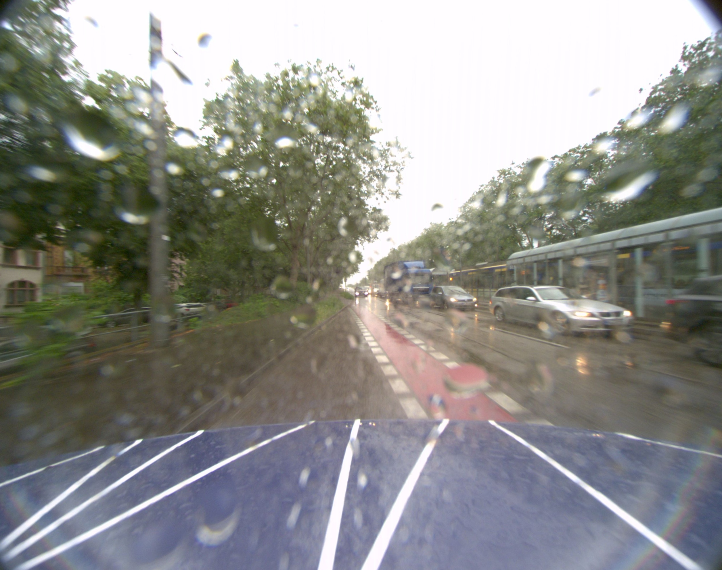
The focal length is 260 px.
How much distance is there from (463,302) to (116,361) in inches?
560

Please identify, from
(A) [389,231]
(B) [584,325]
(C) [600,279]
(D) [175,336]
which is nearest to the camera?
(B) [584,325]

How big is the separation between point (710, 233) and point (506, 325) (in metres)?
5.35

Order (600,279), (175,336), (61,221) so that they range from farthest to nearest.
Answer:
(61,221) → (600,279) → (175,336)

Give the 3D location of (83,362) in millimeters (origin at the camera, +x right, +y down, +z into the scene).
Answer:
(-5874, 1634, 5441)

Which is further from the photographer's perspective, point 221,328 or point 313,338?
point 221,328

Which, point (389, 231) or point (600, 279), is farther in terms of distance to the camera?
point (389, 231)

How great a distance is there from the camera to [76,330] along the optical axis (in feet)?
14.5

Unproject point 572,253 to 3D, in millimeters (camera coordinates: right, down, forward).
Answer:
(8156, -1212, 10212)

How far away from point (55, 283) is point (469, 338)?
3714cm

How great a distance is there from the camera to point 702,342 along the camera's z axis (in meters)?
4.56

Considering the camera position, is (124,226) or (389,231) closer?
(124,226)

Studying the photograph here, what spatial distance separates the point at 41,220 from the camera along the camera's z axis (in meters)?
11.7

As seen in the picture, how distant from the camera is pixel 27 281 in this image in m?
23.0

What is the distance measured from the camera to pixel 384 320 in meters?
12.5

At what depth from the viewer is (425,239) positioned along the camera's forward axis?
255 feet

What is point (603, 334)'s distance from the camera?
6700 mm

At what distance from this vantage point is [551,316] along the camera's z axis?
24.7ft

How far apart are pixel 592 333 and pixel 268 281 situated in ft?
239

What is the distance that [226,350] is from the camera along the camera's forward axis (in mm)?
6639

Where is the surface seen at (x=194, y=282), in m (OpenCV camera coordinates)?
(-18.56, -0.27, 28.96)

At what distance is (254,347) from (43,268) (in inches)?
1267

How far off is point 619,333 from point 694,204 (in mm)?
32643
